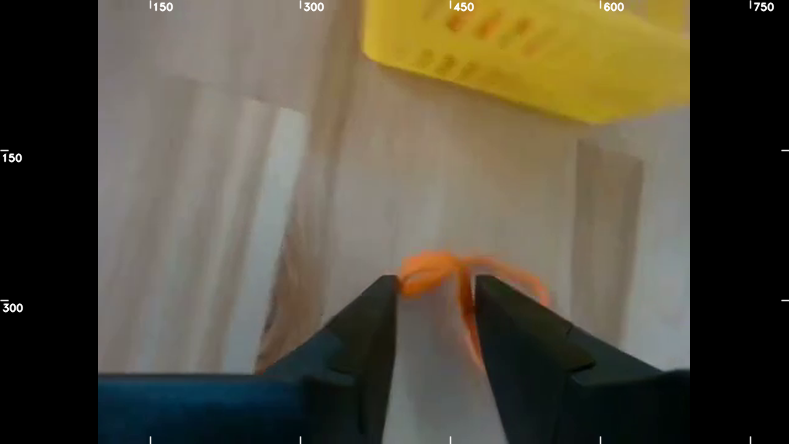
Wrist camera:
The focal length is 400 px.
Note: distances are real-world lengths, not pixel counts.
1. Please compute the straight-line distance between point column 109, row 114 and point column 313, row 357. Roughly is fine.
~85 millimetres.
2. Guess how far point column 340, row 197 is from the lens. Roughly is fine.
~114 millimetres.
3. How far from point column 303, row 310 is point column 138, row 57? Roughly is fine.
~79 millimetres.
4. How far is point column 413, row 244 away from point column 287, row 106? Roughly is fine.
~54 millimetres.
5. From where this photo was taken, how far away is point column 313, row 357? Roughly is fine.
~62 millimetres.
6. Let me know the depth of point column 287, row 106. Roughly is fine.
~115 millimetres.
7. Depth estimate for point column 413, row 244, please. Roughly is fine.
~118 millimetres.
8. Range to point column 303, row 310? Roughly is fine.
~106 millimetres.
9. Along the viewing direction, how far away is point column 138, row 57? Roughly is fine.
~106 millimetres.
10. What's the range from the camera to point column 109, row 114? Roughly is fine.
~101 millimetres.
